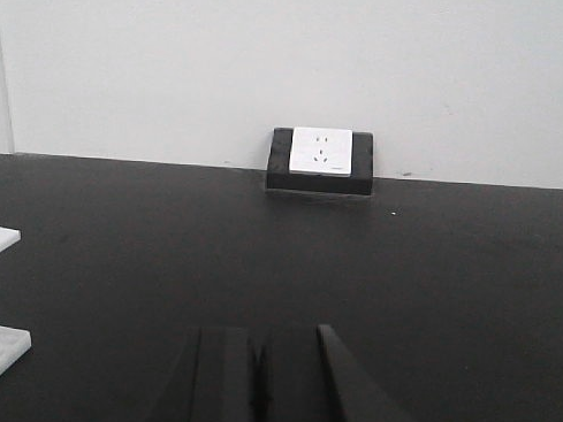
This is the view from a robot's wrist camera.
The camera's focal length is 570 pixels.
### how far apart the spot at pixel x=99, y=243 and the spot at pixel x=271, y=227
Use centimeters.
About 19.3 centimeters.

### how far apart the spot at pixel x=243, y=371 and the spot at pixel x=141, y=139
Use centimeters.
About 82.7 centimeters.

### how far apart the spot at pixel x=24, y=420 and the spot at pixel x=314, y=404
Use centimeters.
About 32.4 centimeters.

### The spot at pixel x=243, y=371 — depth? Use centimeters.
About 9.6 centimeters.

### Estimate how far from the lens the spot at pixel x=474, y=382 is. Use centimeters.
About 41.7 centimeters.

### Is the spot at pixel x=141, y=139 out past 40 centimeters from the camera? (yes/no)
Yes.

